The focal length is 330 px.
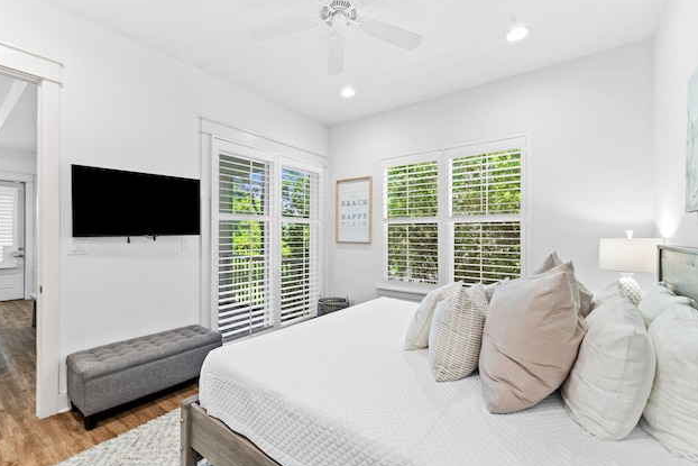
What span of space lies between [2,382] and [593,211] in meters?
5.09

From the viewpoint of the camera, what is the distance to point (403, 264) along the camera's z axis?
386cm

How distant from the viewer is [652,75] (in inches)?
100

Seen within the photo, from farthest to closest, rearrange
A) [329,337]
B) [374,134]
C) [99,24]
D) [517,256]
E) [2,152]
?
[2,152] → [374,134] → [517,256] → [99,24] → [329,337]

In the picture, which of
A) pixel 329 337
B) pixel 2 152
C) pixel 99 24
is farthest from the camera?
pixel 2 152

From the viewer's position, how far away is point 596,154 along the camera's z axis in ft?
9.11

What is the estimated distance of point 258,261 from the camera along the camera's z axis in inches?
141

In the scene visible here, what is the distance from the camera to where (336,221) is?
4.43 metres

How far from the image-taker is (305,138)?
13.7 feet

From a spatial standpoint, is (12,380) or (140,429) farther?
(12,380)

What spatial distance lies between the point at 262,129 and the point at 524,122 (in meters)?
2.68

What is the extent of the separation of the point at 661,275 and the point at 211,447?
2737 mm

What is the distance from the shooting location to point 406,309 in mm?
2616

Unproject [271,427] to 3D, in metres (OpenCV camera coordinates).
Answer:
(-0.31, 0.77, 1.29)

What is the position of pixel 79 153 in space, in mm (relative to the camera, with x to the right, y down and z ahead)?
(-1923, -567, 2308)

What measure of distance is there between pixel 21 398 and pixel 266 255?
219cm

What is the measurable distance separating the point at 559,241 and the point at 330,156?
9.53 ft

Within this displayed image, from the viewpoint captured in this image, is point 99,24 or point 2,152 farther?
point 2,152

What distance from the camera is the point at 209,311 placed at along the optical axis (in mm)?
3124

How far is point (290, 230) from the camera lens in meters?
3.96

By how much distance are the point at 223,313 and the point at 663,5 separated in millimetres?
4208

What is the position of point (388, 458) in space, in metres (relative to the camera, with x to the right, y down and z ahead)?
(0.12, 0.68, 0.98)

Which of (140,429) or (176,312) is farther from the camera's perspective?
(176,312)
